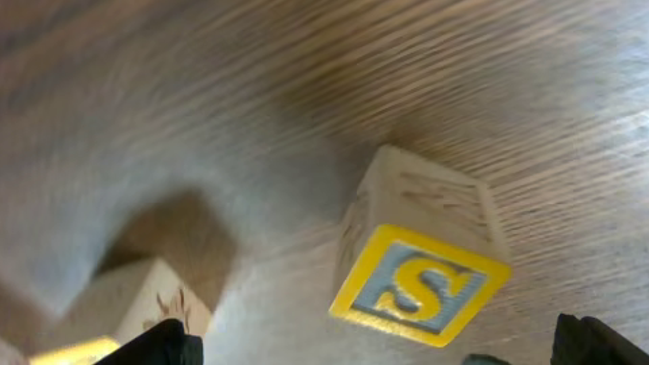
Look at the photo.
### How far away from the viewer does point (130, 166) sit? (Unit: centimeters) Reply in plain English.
That's 12.0 cm.

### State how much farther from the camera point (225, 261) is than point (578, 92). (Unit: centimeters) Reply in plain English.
By about 4.2 cm.

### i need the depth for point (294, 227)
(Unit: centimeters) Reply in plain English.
Looks like 12.6 cm.

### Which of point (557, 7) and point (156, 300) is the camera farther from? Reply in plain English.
Point (156, 300), I'd say.

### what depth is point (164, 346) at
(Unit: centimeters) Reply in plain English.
I'd say 8.1 cm.

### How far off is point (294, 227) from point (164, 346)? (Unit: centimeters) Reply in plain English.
Somewhere around 5.2 cm.

